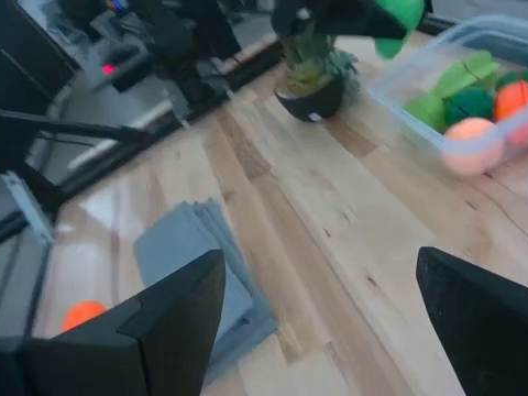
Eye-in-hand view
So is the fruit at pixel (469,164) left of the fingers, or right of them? Right
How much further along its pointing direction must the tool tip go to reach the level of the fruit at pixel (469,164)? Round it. Roughly 23 centimetres
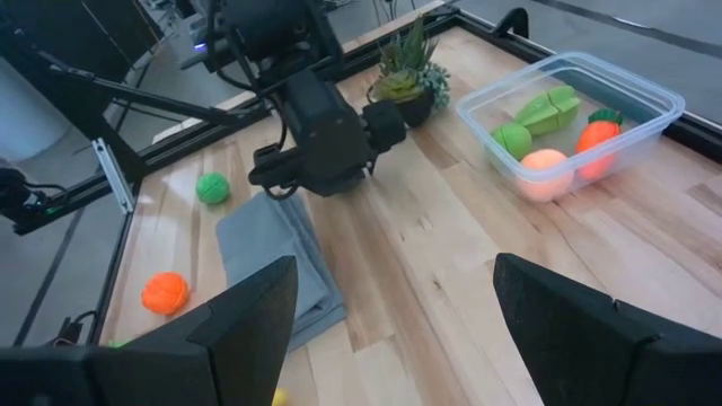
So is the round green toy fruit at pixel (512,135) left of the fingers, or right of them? Right
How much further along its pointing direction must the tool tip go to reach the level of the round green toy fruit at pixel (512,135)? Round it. Roughly 33 centimetres
